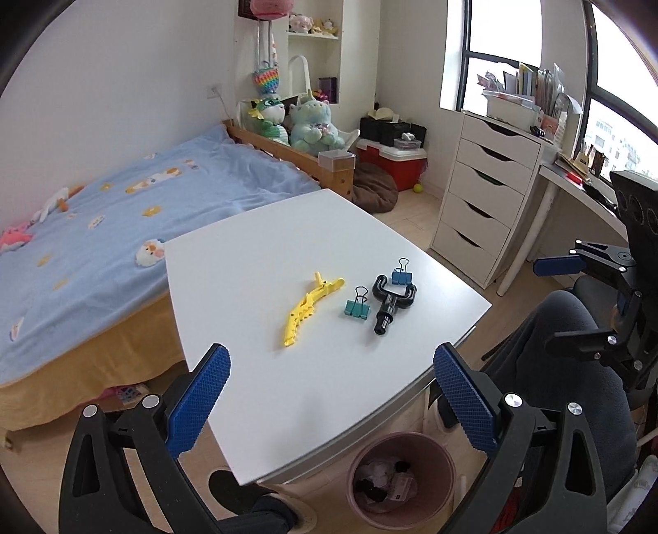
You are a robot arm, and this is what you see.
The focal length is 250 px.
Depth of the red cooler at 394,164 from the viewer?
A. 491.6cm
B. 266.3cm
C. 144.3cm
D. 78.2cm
C

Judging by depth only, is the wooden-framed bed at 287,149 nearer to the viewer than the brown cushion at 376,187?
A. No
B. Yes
B

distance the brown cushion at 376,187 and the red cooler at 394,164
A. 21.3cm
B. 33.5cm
A

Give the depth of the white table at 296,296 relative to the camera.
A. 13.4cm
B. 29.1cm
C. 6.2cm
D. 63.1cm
B

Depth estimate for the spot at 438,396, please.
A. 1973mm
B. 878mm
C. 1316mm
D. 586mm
D

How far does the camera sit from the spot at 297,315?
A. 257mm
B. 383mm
A

